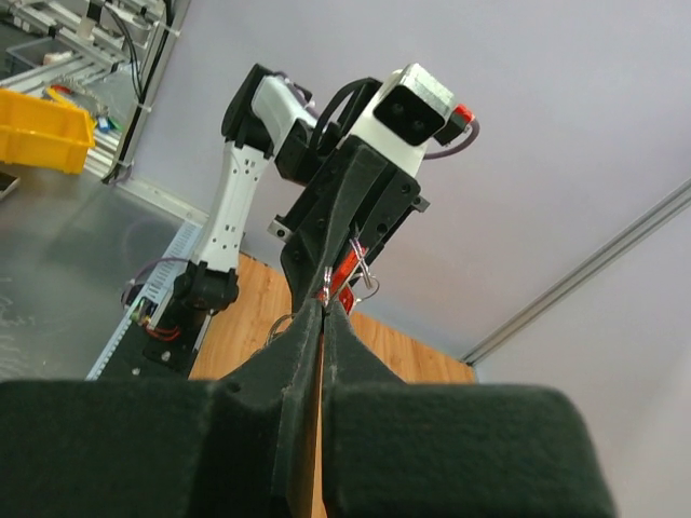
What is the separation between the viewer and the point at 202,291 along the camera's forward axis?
0.630 meters

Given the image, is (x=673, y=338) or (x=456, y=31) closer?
(x=456, y=31)

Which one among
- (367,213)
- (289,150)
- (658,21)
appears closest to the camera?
(367,213)

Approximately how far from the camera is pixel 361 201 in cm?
27.9

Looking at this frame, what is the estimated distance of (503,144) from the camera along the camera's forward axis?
2.764ft

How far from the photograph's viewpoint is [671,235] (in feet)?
2.839

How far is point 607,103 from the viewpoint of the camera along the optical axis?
2.579 feet

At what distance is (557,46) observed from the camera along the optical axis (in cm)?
73.3

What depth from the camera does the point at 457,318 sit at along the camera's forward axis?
3.687 feet

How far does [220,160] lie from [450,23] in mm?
511

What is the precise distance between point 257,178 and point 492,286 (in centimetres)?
68.4

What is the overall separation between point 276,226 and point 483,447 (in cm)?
29.2

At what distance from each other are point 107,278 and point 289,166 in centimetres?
46.4

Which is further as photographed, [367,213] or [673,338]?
[673,338]

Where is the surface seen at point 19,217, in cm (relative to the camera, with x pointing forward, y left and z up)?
(68.6, 53.2, 6.4)

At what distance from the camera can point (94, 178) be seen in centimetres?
84.3

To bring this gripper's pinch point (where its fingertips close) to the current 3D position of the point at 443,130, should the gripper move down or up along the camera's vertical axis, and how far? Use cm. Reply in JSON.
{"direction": "up", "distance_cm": 10.7}

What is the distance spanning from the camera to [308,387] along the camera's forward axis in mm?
79

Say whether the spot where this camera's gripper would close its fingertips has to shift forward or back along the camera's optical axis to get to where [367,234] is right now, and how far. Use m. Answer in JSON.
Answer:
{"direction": "forward", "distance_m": 0.130}

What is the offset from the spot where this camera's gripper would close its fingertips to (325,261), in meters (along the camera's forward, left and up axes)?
(0.108, 0.004, 0.016)

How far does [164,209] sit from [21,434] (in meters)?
0.948

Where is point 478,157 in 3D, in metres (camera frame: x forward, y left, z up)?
(0.860, -0.280, 0.204)

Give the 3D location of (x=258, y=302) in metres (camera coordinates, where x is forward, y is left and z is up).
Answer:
(0.869, 0.173, -0.096)

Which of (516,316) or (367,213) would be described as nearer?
(367,213)

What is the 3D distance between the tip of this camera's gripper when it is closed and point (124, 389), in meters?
0.116

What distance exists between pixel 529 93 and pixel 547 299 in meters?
0.522

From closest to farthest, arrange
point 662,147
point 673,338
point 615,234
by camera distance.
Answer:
point 673,338 < point 662,147 < point 615,234
